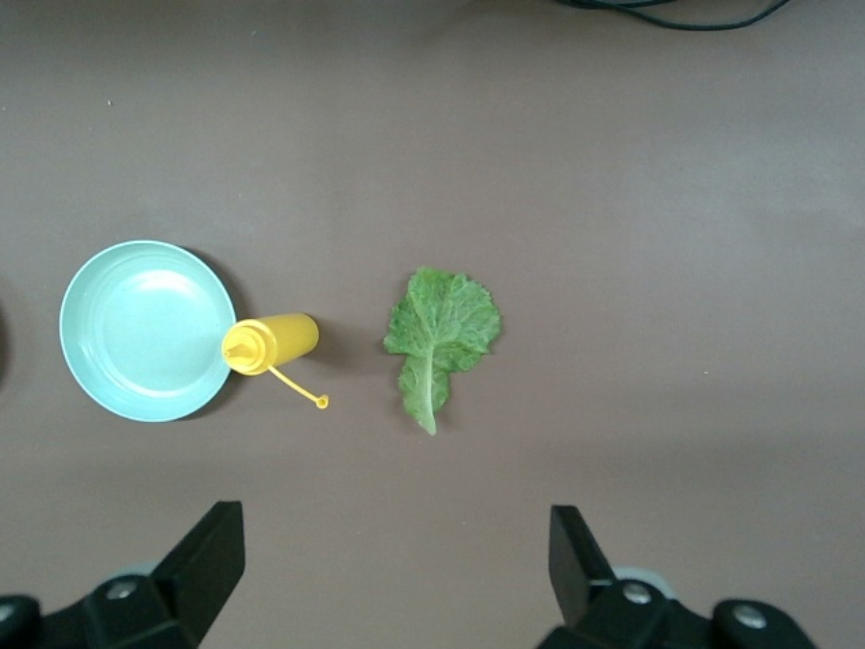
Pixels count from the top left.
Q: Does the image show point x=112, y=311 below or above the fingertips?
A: above
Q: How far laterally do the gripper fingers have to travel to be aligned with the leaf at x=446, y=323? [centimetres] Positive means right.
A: +2.6
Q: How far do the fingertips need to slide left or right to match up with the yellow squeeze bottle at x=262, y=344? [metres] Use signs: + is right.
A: -0.131
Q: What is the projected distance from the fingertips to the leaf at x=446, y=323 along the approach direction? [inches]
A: 15.5
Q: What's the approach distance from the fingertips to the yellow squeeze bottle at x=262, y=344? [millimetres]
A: 276
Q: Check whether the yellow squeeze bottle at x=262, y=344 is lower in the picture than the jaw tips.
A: no
